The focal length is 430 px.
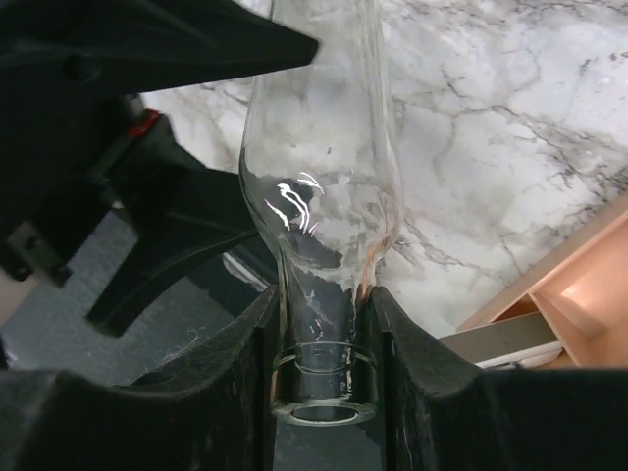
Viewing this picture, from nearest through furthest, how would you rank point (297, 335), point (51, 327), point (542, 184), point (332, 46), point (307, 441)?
point (297, 335) → point (332, 46) → point (542, 184) → point (307, 441) → point (51, 327)

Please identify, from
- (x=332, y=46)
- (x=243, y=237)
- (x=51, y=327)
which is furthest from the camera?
(x=51, y=327)

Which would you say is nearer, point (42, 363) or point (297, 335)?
point (297, 335)

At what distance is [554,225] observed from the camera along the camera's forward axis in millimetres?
306

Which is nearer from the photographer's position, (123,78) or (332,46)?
(123,78)

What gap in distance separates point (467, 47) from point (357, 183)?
0.748ft

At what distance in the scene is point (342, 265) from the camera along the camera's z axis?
12.6 cm

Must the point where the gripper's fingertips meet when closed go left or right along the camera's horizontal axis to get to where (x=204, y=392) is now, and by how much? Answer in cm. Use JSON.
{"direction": "left", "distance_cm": 2.2}

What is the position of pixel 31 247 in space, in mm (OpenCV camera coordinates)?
(-110, 5, 173)

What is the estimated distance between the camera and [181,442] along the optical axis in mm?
56

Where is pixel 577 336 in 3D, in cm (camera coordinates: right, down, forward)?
(18.2, 6.9, 27.8)

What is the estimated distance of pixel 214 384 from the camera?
0.069 metres

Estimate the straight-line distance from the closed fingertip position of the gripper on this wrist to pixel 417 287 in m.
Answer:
0.239

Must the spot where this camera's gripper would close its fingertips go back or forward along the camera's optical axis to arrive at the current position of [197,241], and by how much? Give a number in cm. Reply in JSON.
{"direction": "forward", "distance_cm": 6.8}

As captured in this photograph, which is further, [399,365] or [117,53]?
[117,53]

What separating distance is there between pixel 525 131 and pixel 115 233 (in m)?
0.453

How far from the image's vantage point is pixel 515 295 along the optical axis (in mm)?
299

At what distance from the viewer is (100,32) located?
0.141m

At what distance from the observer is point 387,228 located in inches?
5.49

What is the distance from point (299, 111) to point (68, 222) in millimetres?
119

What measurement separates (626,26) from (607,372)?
0.321 metres

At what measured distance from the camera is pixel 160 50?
0.457 feet

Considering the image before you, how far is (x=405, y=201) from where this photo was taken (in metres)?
0.355

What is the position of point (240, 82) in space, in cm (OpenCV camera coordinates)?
(-6.6, -14.0, 39.6)

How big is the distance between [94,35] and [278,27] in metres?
0.059

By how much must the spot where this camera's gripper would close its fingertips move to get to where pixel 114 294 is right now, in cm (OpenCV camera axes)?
(-9.8, 0.8, 5.5)

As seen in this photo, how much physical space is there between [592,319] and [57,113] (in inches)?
12.98
